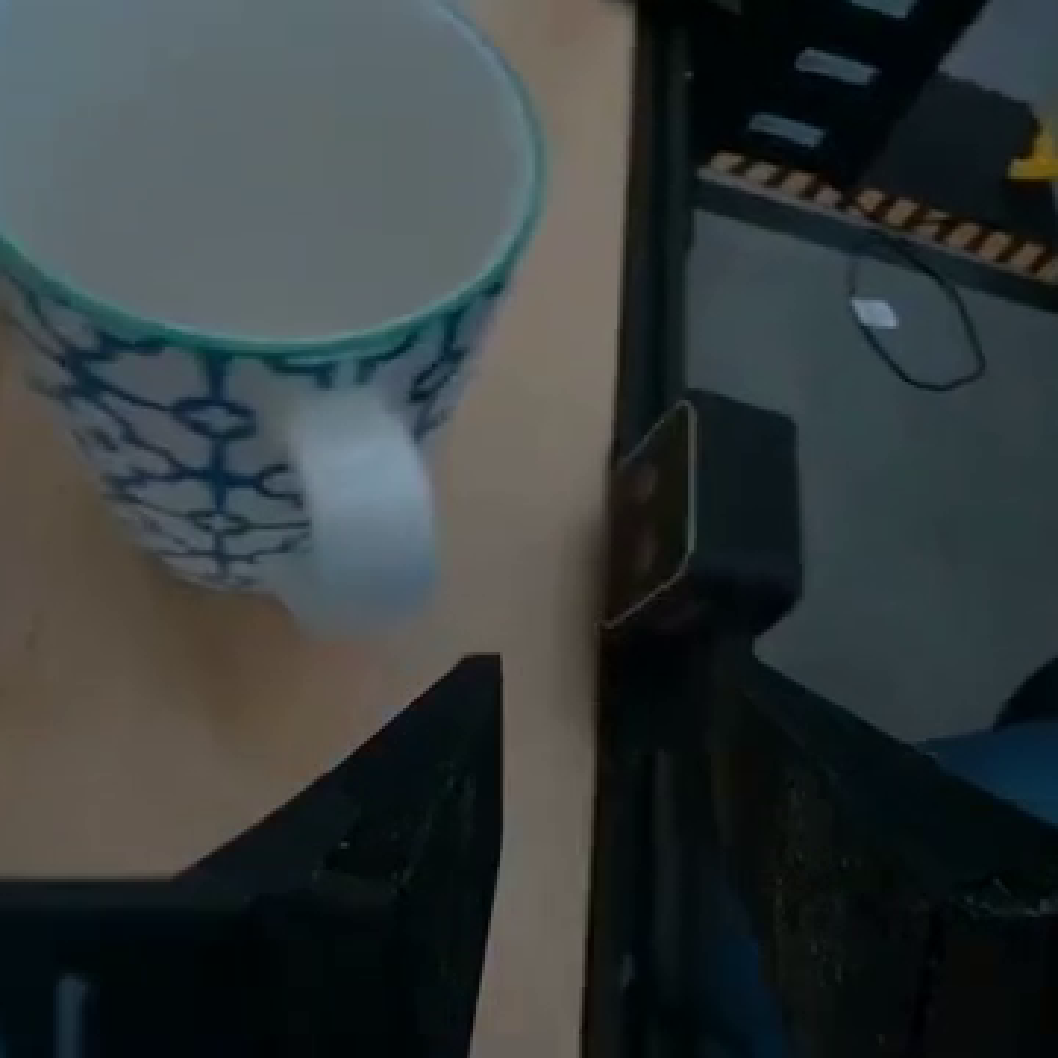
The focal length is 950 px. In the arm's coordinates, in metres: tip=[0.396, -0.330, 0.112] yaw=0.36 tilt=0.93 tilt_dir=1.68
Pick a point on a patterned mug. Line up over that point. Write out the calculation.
Patterned mug: at (245, 166)
Spot straight below the gripper: (415, 887)
Gap right in the picture ≈ -0.054 m
Gap up in the picture ≈ 0.081 m
Picture right, in the arm's axes = (cos(yaw), sin(yaw)) = (cos(0.36), sin(0.36)) = (0.936, 0.352)
Picture up, in the arm's axes = (-sin(yaw), cos(yaw)) = (-0.352, 0.936)
Move = gap right * picture right + gap up * picture up = -0.054 * (0.936, 0.352) + 0.081 * (-0.352, 0.936) = (-0.079, 0.057) m
Target = tip + move = (0.396, -0.330) + (-0.079, 0.057) = (0.317, -0.273) m
Distance to move = sqrt((-0.079)^2 + 0.057^2) = 0.097 m
Lined up already (within 0.02 m)? 0.097 >= 0.02, so no
